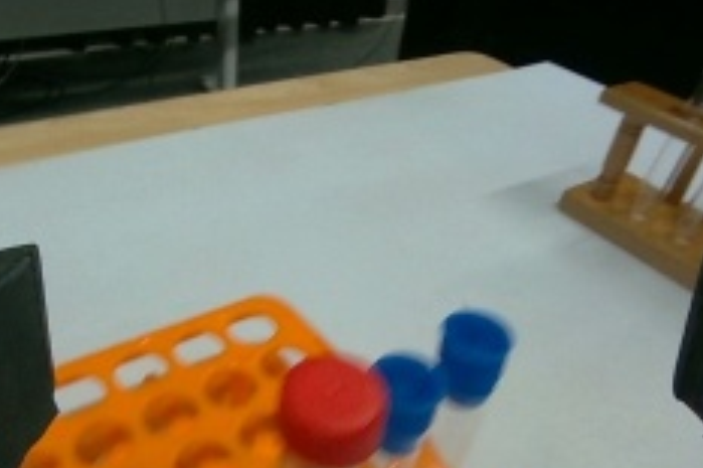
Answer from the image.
(1) Before I do anything, I need to know how wide the red cap is. In cm, please. Tell me briefly.
Solution: Around 1.9 centimetres, I'd say.
(2) Can you tell how far the red cap is from the camera in cm? Tell me briefly.
Solution: 12.3 centimetres from the camera.
